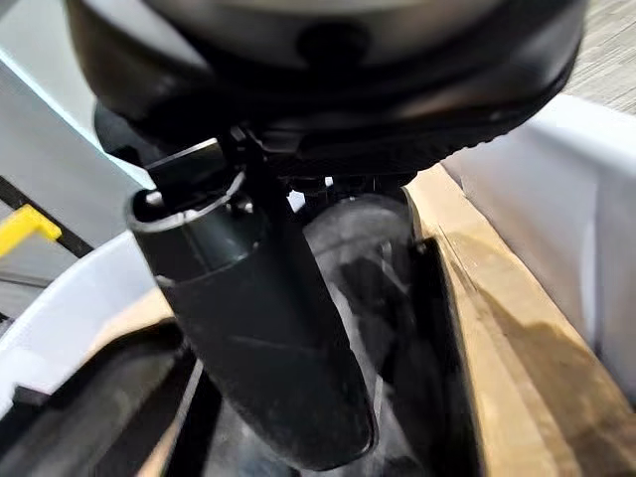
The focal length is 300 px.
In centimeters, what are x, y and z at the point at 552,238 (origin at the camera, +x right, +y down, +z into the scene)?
(11.5, -0.4, 14.6)

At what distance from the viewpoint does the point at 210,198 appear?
0.191 ft

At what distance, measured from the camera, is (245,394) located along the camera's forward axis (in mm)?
71

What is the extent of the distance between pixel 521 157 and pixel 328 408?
154 millimetres

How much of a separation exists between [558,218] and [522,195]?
0.092ft

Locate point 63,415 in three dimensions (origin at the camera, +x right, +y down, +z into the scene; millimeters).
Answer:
(-220, 147, 256)

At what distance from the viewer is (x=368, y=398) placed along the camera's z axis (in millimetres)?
89

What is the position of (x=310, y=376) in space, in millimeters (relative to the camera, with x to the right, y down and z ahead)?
(-2, 31, 71)

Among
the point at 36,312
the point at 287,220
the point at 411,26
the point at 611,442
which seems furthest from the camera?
the point at 36,312

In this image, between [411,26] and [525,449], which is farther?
[525,449]

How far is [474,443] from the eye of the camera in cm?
11.9

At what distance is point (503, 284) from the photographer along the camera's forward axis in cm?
17.3

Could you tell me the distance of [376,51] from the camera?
42 mm

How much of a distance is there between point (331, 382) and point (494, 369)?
0.360 feet

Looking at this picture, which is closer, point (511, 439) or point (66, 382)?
point (511, 439)

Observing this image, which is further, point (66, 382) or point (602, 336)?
point (66, 382)

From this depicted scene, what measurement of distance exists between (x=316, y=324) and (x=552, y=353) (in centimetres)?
13.1

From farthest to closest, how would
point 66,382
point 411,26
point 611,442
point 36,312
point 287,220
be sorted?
1. point 36,312
2. point 66,382
3. point 611,442
4. point 287,220
5. point 411,26

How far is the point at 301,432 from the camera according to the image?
0.08 metres

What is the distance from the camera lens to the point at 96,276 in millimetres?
431

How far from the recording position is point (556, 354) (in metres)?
0.14

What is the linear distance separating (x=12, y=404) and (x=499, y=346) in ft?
1.21

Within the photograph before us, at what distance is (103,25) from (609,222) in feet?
0.52
